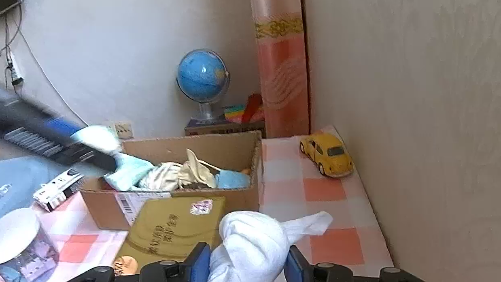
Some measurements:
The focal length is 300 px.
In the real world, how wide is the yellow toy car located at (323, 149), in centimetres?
5.0 centimetres
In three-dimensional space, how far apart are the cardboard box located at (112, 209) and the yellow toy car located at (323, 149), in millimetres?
303 millimetres
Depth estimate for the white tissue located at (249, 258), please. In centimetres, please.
12.5 centimetres
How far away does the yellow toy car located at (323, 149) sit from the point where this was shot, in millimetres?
430 millimetres
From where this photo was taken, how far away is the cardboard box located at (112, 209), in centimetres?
35.4 centimetres
